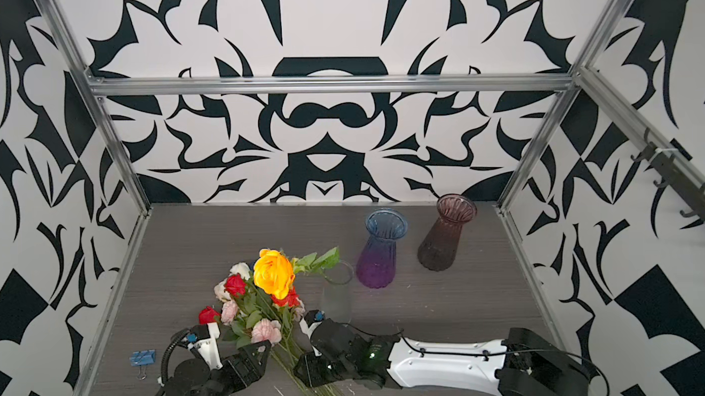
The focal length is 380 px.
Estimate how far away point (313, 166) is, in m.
1.178
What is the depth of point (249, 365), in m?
0.702
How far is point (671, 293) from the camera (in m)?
0.697
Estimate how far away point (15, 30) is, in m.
0.779
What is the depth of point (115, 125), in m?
1.065
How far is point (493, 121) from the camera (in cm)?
106.6
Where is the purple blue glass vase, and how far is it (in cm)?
(385, 227), 93.8 cm
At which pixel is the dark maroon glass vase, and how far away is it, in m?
(437, 249), 1.022 m
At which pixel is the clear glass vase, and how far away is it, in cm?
(337, 294), 88.5 cm
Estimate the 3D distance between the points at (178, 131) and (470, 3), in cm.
79.4
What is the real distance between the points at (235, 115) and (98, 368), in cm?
73.4
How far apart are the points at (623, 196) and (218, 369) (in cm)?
92.2
